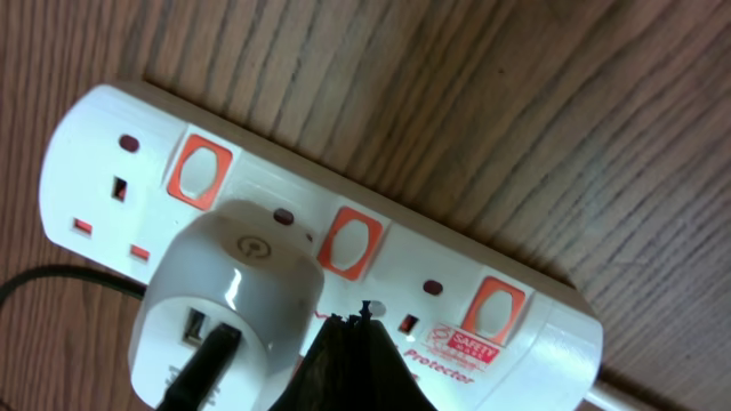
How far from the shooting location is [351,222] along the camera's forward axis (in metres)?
0.120

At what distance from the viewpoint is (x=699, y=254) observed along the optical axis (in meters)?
0.131

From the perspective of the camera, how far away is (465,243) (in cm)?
13.1

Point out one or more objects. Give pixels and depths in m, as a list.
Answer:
- socket (548, 336): 0.123 m

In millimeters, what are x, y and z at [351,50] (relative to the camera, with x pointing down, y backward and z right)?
(-49, -119, -4)

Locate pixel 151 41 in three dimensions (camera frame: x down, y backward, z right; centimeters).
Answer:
(-5.6, -12.6, -7.2)

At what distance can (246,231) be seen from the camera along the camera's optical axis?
0.104 m

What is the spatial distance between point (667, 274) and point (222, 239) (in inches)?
6.09

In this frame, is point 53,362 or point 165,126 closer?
point 165,126

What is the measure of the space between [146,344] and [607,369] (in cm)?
17.3

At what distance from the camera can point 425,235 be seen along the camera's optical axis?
122 millimetres

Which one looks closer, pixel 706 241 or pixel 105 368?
pixel 706 241

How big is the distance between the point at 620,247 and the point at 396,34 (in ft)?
0.357

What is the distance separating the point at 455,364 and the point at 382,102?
95mm

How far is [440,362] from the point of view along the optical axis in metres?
0.132

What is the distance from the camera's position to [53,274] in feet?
0.559

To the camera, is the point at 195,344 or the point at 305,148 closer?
the point at 195,344

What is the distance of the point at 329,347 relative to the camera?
76 millimetres
